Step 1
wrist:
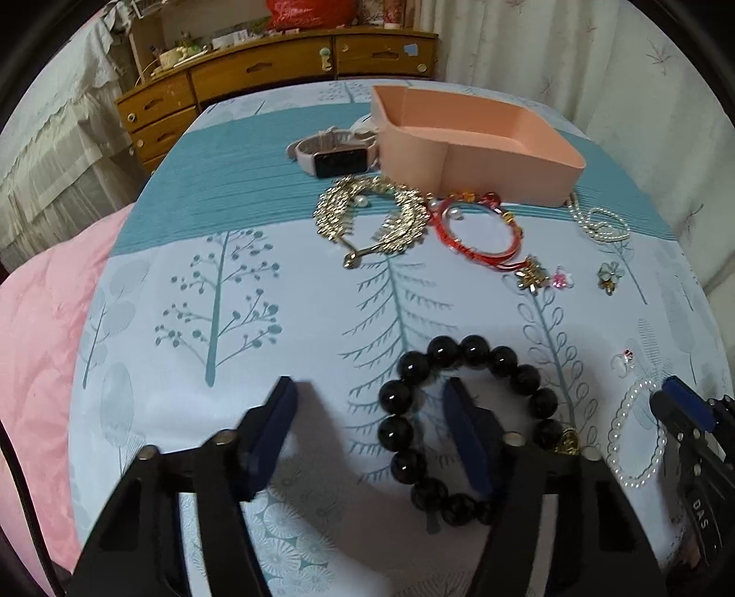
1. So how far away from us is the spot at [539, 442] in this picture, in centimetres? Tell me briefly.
Looks like 10.2 cm.
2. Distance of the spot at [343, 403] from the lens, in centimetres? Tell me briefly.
Roughly 12.1 cm.
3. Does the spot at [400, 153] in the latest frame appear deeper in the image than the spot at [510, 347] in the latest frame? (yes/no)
Yes.
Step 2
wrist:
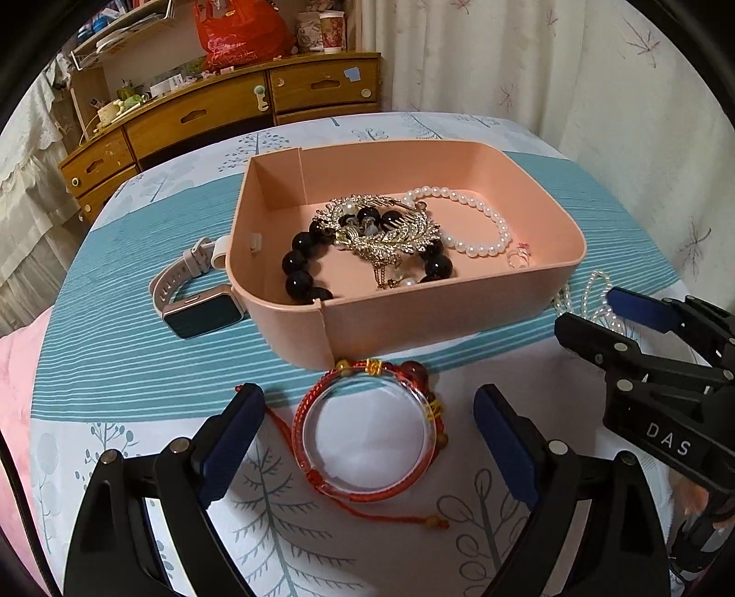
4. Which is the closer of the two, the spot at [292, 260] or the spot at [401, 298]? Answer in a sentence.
That's the spot at [401, 298].
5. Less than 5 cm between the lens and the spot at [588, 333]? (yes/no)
No.
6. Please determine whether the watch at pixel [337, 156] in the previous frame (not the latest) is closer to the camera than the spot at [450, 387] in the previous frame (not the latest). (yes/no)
No.
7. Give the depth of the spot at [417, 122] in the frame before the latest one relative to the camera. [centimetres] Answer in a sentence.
It's 23.9 cm away.
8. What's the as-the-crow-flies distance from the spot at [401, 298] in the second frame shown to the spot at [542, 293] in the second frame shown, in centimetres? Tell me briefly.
Roughly 7.8 cm in a straight line.
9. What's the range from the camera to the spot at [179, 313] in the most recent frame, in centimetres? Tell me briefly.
Maybe 11.8 cm.
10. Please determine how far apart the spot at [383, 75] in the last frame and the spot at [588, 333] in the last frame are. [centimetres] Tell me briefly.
Best guess: 93.2 cm.
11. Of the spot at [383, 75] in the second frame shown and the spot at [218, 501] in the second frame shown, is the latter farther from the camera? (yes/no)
No.
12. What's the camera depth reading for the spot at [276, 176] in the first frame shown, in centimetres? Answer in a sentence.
I'd estimate 20.2 cm.
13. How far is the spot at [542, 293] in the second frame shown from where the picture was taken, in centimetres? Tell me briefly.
11.7 cm from the camera.
